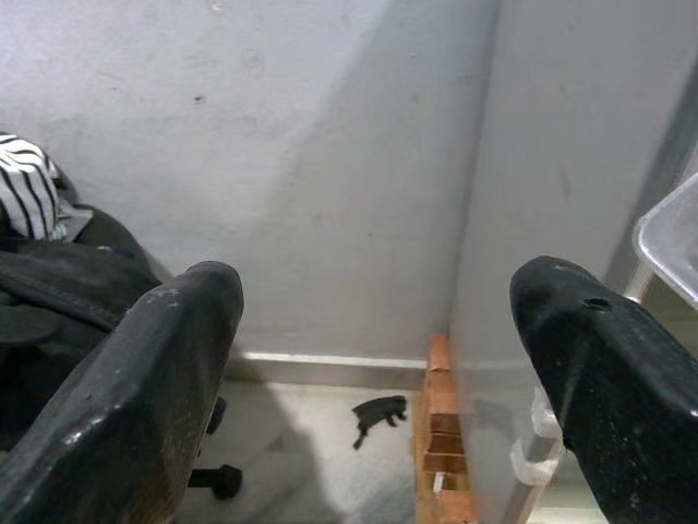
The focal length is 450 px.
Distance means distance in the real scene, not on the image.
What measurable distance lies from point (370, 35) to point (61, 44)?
453mm

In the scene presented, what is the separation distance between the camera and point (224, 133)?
702 millimetres

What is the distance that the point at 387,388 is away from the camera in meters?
0.981

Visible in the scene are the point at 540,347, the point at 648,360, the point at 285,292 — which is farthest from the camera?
the point at 285,292

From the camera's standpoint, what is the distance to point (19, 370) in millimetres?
404

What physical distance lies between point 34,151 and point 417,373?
2.576 ft

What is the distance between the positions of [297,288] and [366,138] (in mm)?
332

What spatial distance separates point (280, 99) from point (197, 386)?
655mm

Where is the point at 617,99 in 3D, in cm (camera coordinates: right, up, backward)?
(16.1, 9.9, -26.3)

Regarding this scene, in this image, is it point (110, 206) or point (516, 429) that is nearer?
point (516, 429)

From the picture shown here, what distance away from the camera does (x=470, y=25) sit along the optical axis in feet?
1.931

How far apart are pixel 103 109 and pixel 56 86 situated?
73mm

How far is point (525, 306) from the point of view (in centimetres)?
9.5

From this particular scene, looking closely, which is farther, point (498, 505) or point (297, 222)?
point (297, 222)

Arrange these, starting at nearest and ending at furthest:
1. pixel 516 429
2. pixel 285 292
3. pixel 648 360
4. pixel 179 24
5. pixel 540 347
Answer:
pixel 648 360, pixel 540 347, pixel 516 429, pixel 179 24, pixel 285 292

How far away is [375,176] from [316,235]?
6.17 inches

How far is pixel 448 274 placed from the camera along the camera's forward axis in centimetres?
83.0

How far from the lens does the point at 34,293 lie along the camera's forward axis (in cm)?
45.8

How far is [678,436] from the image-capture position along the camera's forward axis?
0.185 feet

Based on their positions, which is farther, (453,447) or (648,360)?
(453,447)

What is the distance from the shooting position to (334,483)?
0.839m

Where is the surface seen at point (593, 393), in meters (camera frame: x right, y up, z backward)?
(0.039, -0.021, -0.071)

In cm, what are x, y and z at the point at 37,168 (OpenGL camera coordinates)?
(-42.3, 12.8, -58.6)
